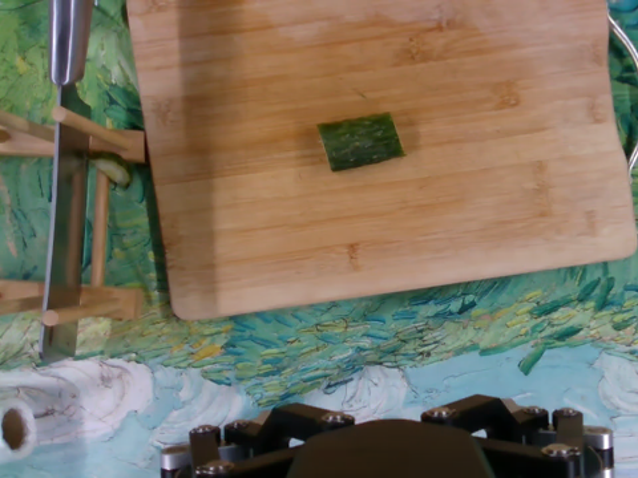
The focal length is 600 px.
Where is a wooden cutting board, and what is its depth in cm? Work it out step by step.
Position in the image: (501, 201)
Endpoints: (151, 161), (611, 99)
Apparent span = sqrt((611 - 151)^2 + (161 - 99)^2) = 464 px
Physical span ≈ 33.1 cm
Distance from the camera = focal length * physical span / apparent span = 600 * 33.1 / 464 = 42.8 cm
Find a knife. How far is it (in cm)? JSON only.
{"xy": [73, 25], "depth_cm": 34.9}
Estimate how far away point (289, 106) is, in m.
0.43
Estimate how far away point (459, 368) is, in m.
0.45
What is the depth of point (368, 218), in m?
0.43
